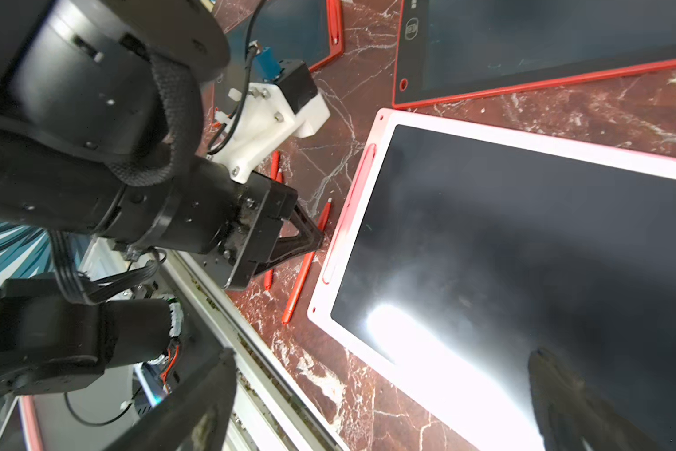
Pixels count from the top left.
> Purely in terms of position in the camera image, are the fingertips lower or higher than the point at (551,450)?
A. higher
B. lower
A
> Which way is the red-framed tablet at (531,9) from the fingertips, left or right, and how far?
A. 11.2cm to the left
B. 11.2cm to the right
B
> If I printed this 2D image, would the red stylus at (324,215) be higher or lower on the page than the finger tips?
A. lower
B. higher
B
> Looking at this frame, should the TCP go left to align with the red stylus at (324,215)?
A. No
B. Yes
B
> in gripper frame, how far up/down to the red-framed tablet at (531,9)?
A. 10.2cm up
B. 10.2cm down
A
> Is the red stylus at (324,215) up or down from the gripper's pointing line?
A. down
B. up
A
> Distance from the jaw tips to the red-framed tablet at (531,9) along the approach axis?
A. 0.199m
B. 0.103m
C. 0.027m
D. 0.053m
A
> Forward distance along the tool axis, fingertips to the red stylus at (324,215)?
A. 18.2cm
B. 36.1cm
A
